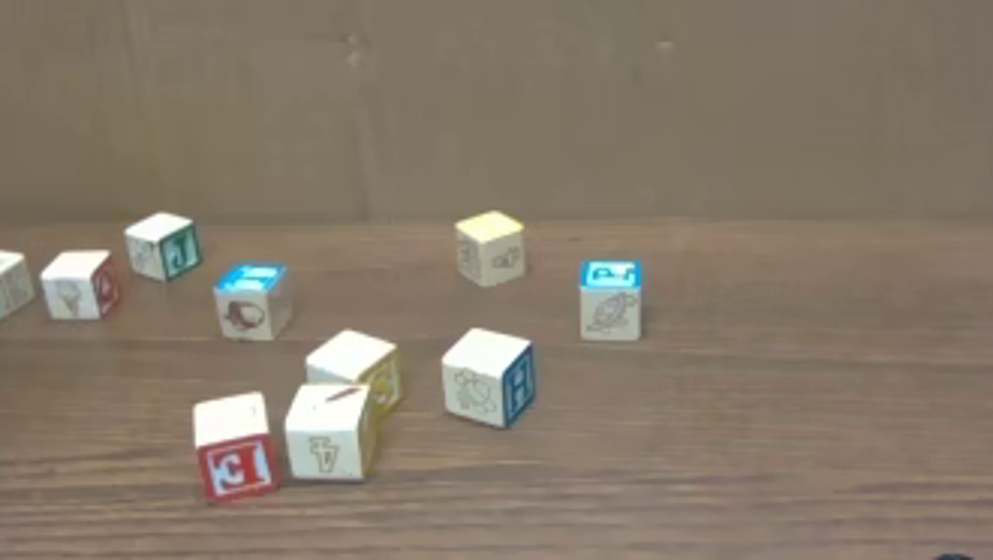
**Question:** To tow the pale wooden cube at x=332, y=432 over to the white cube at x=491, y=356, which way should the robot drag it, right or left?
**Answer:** right

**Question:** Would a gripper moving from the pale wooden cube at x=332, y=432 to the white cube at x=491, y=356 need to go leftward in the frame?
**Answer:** no

